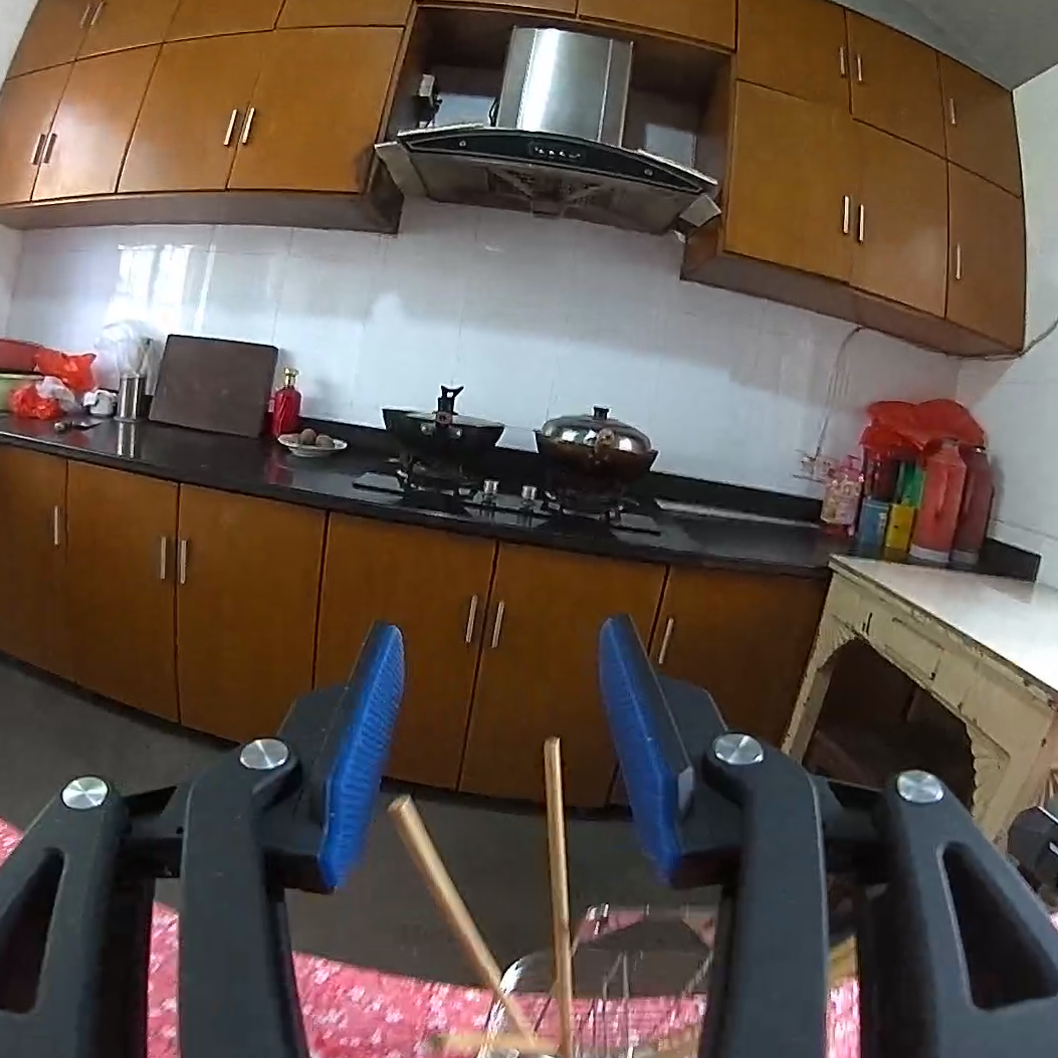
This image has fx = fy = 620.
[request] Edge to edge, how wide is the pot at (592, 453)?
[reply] about 0.25 m
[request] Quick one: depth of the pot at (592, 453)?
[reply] about 1.42 m
